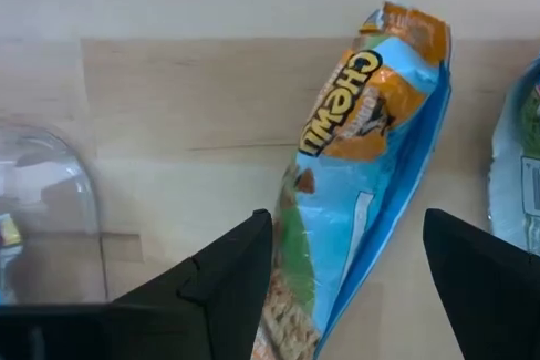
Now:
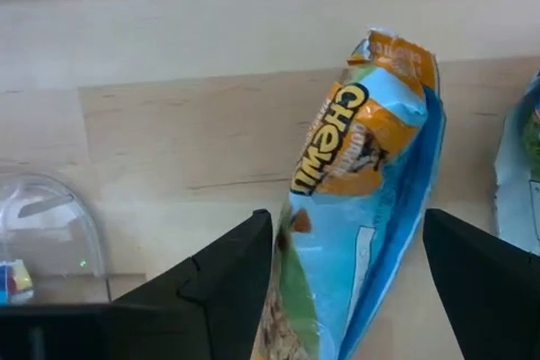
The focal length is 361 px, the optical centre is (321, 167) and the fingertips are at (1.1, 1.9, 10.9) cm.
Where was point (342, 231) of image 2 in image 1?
[343, 194]
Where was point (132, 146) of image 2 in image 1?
[134, 104]
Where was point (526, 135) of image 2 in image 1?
[524, 111]
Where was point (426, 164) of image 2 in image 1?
[428, 134]
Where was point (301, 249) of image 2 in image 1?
[304, 209]
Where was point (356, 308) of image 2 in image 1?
[350, 269]
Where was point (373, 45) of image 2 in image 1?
[386, 16]
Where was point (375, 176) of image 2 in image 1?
[380, 142]
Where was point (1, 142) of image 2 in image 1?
out of view
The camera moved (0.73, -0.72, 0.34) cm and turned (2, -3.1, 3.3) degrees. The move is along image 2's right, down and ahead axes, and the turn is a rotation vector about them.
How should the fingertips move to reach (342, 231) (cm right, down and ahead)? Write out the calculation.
In image 1: (343, 194)
Lens distortion: small
With the camera's turn undone = (343, 194) rotated by (-2, 3.1, -3.3) degrees = (365, 205)
Shift in y = 205 - 231 = -26 px
Pixels from centre = 205 - 167 = 38 px
Depth = (focal length × move down - pixels from centre × move ahead) / shift = (361 × (-0.72) - 38 × 0.34) / (-26) = (-259.92 - 12.92) / (-26) = -272.84 / (-26) = 10.5 cm
Right of the camera = (x - centre x) × depth / focal length = (342 - 321) × 10.5 / 361 = 0.6 cm
Down from the camera = (y - centre y) × depth / focal length = (231 - 167) × 10.5 / 361 = 1.9 cm
From the fingertips = (right, down, depth) - fingertips = (0.6, 1.9, 10.5) - (1.1, 1.9, 10.9) = (-0.5, 0.0, -0.4) cm
Would the fingertips close on that exact spot? yes
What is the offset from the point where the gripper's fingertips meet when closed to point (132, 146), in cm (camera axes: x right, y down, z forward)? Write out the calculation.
In image 1: (134, 104)
Lens distortion: small
With the camera's turn undone = (134, 104) rotated by (-2, 3.1, -3.3) degrees = (156, 128)
Shift in x = 156 - 132 = 24 px
Pixels from centre = 156 - 321 = -165 px
Depth = (focal length × move right - pixels from centre × move ahead) / shift = (361 × 0.73 - (-165) × 0.34) / 24 = (263.53 - (-56.1)) / 24 = 319.63 / 24 = 13.3 cm
Right of the camera = (x - centre x) × depth / focal length = (132 - 321) × 13.3 / 361 = -7.0 cm
Down from the camera = (y - centre y) × depth / focal length = (146 - 167) × 13.3 / 361 = -0.8 cm
From the fingertips = (right, down, depth) - fingertips = (-7.0, -0.8, 13.3) - (1.1, 1.9, 10.9) = (-8.1, -2.7, 2.4) cm
Would the fingertips close on that exact spot? no
